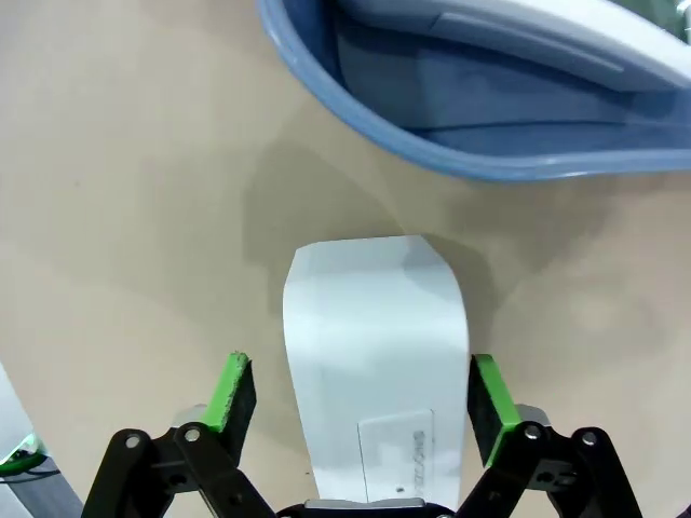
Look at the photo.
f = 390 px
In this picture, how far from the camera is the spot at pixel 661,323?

It's roughly 16.7 centimetres from the lens.

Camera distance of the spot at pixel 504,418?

Approximately 9.9 centimetres.

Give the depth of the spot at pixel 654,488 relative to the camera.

Close to 20.8 centimetres.

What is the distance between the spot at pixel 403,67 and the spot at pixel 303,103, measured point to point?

About 4.1 centimetres.

